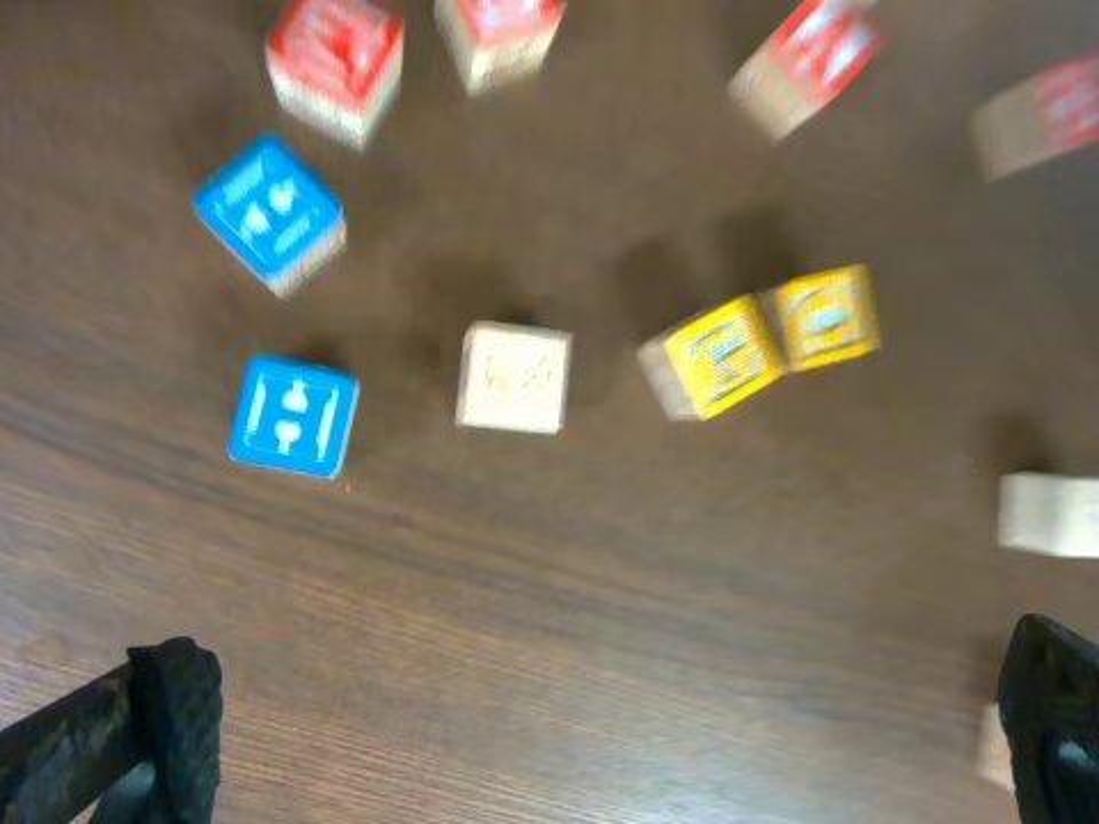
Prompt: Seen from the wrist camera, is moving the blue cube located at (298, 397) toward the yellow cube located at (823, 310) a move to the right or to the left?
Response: right

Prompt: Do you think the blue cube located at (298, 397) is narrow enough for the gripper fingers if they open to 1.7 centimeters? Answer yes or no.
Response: no

